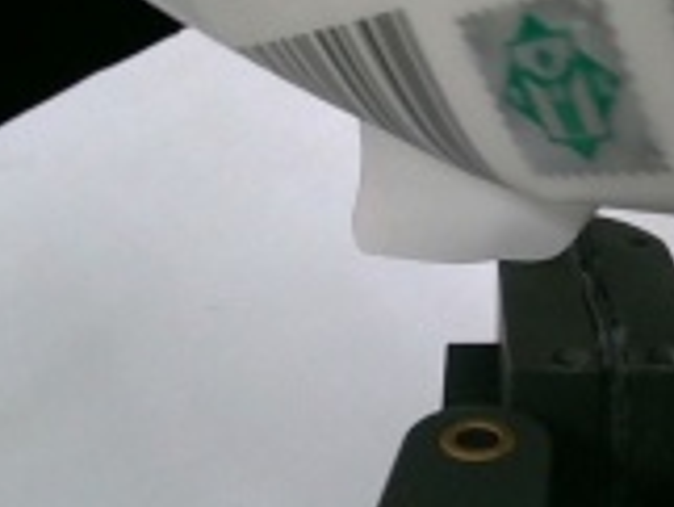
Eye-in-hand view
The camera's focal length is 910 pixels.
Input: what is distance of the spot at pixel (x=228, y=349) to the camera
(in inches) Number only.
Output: 9.8
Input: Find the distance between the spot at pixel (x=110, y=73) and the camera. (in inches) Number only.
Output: 16.3
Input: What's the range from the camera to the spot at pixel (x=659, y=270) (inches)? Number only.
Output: 3.9
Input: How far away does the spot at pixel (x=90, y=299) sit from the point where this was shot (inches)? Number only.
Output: 11.5
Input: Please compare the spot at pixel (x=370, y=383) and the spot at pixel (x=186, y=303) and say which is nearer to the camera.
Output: spot at pixel (x=370, y=383)
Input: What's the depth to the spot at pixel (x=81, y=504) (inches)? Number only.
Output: 9.1
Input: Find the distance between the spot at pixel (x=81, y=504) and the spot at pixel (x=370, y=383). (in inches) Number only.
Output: 2.9
